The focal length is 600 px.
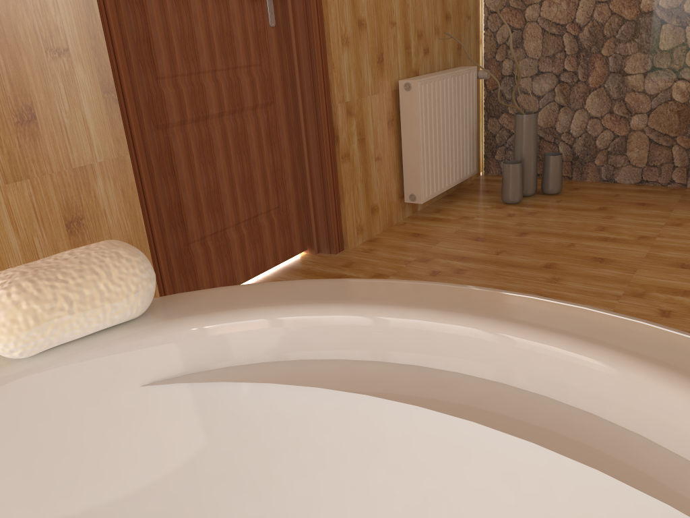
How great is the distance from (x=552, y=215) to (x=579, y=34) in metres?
1.06

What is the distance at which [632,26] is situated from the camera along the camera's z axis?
122 inches

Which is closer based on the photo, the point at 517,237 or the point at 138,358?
the point at 138,358

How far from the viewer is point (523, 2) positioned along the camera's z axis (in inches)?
132

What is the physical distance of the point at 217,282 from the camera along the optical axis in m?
2.31

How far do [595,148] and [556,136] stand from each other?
23 centimetres

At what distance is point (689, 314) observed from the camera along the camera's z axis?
1.92m

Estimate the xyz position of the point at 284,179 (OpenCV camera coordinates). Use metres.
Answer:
(-0.26, -0.34, 2.54)

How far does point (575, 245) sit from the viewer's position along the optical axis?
8.41 feet

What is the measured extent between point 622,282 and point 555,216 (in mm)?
833

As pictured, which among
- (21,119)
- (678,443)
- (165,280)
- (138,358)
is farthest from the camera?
(165,280)

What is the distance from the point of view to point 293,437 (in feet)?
2.02

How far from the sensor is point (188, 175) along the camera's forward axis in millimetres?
2129

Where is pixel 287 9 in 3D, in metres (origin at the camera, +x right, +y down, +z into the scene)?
(-0.23, -0.99, 2.36)

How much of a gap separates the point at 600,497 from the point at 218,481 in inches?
14.5

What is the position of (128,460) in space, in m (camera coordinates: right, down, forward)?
(-0.21, 0.20, 0.59)

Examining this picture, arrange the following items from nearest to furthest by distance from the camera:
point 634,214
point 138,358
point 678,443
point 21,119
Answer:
point 678,443
point 138,358
point 21,119
point 634,214

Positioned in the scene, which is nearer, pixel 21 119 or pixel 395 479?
pixel 395 479

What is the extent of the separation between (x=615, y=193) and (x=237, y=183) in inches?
81.9

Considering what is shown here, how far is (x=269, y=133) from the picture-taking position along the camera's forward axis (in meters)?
2.44

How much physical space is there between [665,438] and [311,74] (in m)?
2.23

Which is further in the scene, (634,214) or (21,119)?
(634,214)

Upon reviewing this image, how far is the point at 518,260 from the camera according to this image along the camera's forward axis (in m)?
2.47
